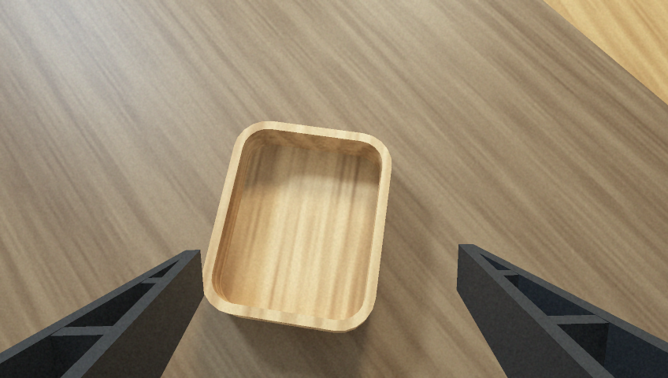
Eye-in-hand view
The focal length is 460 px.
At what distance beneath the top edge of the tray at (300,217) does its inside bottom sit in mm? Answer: 15 mm
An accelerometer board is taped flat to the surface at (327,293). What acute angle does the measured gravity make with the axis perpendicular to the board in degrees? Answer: 0 deg
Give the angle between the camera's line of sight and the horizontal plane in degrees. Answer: 70 deg
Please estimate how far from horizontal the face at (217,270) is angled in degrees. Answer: 90 deg
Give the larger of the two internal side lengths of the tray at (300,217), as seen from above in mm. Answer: 67 mm
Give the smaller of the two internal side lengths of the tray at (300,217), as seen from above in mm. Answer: 54 mm
